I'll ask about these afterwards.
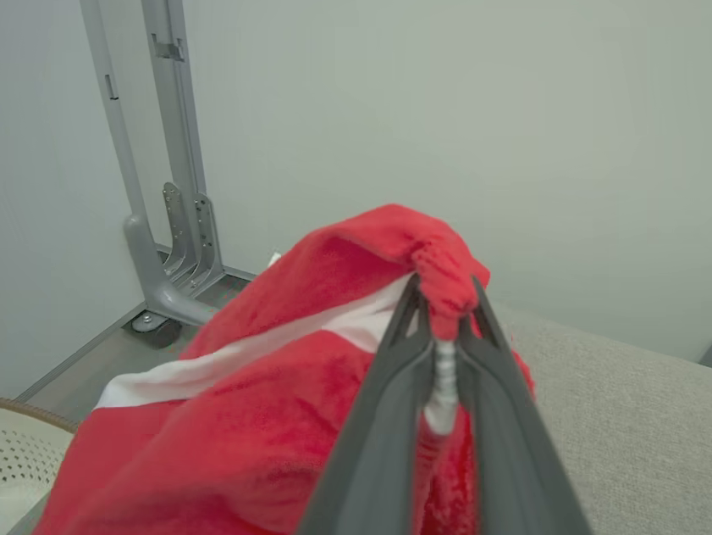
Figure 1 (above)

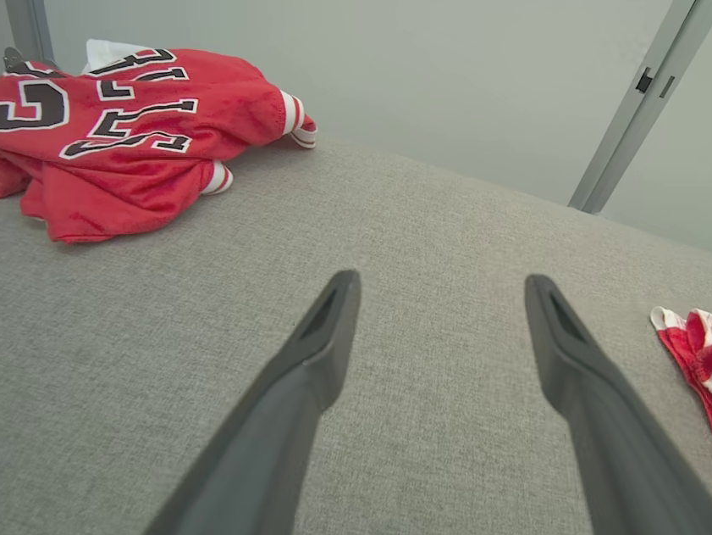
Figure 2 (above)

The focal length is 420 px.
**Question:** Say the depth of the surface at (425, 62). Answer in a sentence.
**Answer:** From the viewpoint of this photo, the surface at (425, 62) is 56.8 cm away.

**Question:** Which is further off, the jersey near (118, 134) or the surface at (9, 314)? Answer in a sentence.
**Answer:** Of the two, the jersey near (118, 134) and the surface at (9, 314), the farther is the jersey near (118, 134).

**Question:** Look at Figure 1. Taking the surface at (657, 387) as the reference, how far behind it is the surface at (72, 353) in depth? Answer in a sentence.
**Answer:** From the viewpoint, the surface at (72, 353) is farther than the surface at (657, 387) by approximately 38.0 cm.

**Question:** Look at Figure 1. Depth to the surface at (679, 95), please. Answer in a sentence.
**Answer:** The camera sees the surface at (679, 95) at a depth of 39.8 cm.

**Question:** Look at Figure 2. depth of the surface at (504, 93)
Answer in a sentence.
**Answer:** From the look of it, the surface at (504, 93) is 58.1 cm from the camera.

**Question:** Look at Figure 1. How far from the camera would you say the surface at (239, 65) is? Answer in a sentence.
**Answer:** From the look of it, the surface at (239, 65) is 54.6 cm from the camera.

